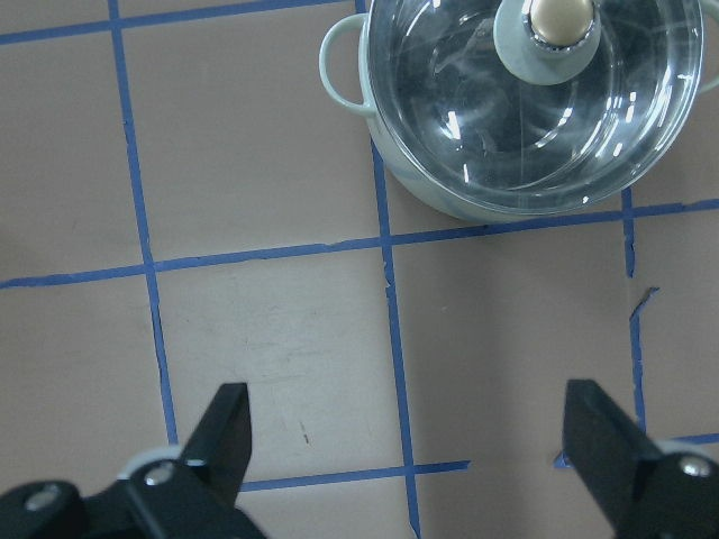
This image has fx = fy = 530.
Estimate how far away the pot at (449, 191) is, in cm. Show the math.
True size: about 24.2 cm
Opposite edges: (348, 111), (690, 111)
Size in pixels = 690 - 348 = 342 px
Distance = focal length * true size / size in pixels = 530 * 24.2 / 342 = 37.5 cm
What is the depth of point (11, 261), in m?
0.523
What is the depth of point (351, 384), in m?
0.530
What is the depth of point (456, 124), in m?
0.457
